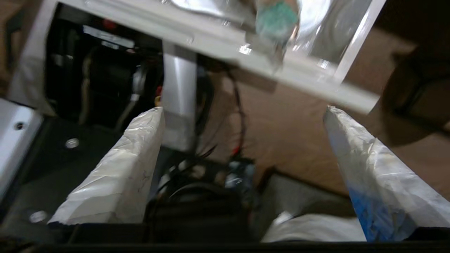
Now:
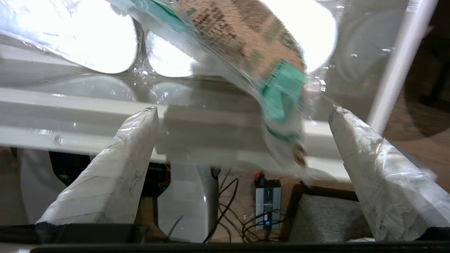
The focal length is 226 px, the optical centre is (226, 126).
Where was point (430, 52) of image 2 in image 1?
[409, 69]
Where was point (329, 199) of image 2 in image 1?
[295, 182]
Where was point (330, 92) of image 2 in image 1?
[314, 55]
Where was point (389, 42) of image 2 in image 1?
[366, 1]
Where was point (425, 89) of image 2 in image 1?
[399, 103]
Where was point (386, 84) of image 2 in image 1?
[357, 34]
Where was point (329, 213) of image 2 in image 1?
[292, 193]
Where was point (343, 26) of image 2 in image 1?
[337, 0]
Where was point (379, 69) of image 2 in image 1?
[354, 23]
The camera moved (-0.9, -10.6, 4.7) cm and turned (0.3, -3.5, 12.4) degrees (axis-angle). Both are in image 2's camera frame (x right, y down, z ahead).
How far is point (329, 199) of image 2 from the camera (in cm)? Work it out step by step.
Same point in image 1: (295, 182)
Lens distortion: small
Corrected for the turn = (295, 182) rotated by (-0.3, 3.5, -12.4) degrees = (321, 166)
Parallax in y = 166 − 199 = -33 px
Pixels from centre = 166 − 126 = 40 px
Depth = (focal length × move down − pixels from centre × move ahead) / parallax = (226 × (-10.6) − 40 × 4.7) / (-33) = (-2395.6 − 188) / (-33) = -2583.6 / (-33) = 78.3 cm
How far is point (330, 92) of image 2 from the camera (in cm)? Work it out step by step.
Same point in image 1: (314, 55)
Lens distortion: small
Corrected for the turn = (314, 55) rotated by (-0.3, 3.5, -12.4) degrees = (312, 35)
Parallax in y = 35 − 92 = -57 px
Pixels from centre = 35 − 126 = -91 px
Depth = (focal length × move down − pixels from centre × move ahead) / parallax = (226 × (-10.6) − (-91) × 4.7) / (-57) = (-2395.6 − (-427.7)) / (-57) = -1967.9 / (-57) = 34.5 cm
